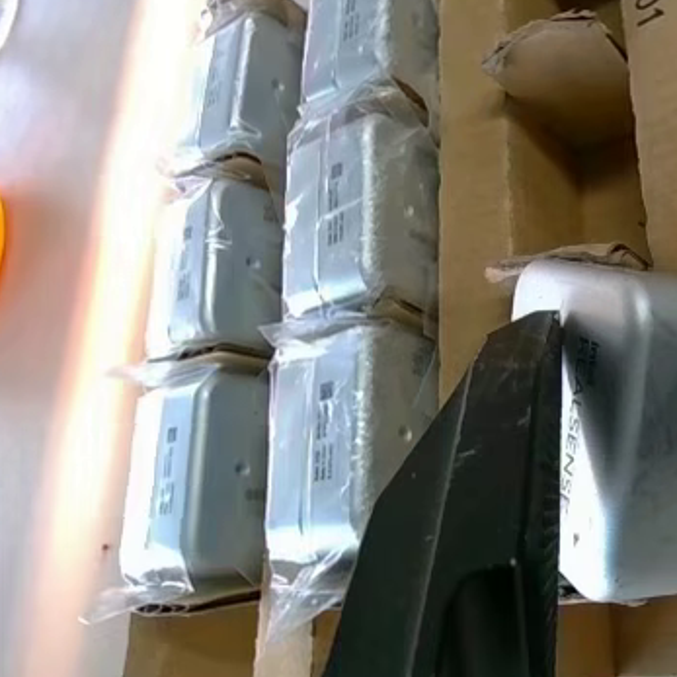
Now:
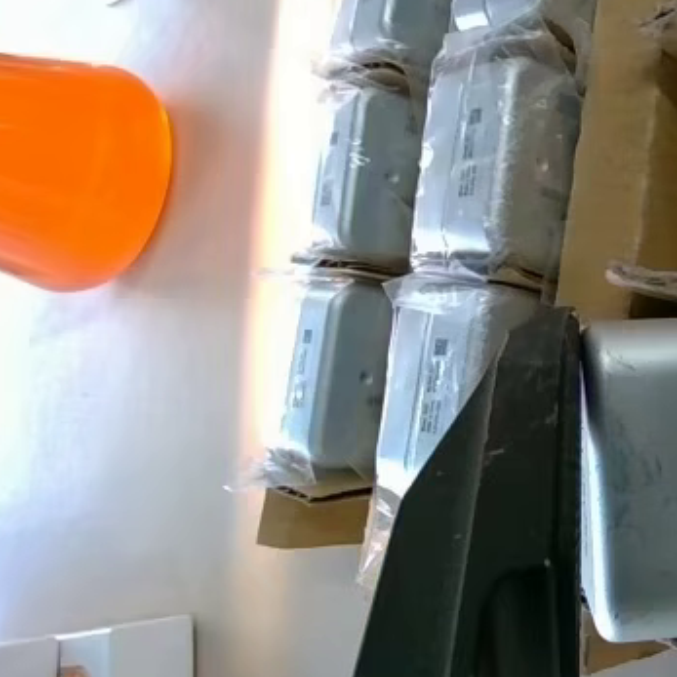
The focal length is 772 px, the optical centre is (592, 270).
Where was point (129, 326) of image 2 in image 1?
out of view
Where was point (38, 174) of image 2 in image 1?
out of view
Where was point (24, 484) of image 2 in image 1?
out of view
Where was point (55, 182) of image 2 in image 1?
out of view
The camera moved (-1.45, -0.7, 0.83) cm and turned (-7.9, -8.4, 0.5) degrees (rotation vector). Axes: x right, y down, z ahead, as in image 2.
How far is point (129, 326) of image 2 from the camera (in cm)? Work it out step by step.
Same point in image 1: out of view, so can't triangulate
Depth ≈ 32.5 cm
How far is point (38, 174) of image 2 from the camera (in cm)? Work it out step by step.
Same point in image 1: out of view, so can't triangulate
Depth ≈ 29.6 cm
